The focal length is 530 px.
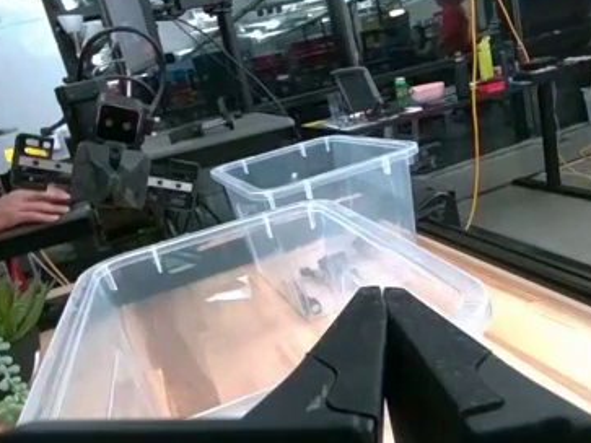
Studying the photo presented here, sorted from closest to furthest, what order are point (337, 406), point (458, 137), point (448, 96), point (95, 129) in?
point (337, 406) < point (95, 129) < point (448, 96) < point (458, 137)

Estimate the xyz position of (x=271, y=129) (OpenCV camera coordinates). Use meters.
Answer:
(-0.054, -0.213, 1.232)

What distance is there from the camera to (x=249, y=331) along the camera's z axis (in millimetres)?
364

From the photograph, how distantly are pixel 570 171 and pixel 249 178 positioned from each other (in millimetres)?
3491

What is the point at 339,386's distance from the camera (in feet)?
0.214

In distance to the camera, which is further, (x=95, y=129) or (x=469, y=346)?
(x=95, y=129)

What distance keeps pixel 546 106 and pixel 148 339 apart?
11.515 ft

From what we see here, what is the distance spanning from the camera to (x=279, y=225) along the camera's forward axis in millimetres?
352

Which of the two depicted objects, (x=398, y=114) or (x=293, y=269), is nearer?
(x=293, y=269)

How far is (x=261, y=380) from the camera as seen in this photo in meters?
0.370

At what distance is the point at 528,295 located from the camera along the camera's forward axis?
0.487 meters

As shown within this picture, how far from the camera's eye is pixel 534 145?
417.0 centimetres

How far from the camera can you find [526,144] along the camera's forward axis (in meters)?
4.212

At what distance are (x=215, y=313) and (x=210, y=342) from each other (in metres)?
0.021

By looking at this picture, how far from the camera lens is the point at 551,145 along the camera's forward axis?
132.66 inches

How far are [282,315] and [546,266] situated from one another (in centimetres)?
29.7

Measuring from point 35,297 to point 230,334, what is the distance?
0.304 metres

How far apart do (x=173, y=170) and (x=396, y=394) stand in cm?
55.1

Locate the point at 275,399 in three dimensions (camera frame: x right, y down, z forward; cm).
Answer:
(-0.2, 2.1, 6.3)

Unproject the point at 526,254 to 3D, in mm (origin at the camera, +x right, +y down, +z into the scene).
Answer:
(245, 35, 543)

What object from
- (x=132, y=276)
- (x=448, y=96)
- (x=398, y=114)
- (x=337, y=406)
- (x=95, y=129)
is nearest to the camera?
(x=337, y=406)

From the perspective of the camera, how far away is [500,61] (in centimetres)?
341.4

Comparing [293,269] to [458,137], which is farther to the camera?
[458,137]
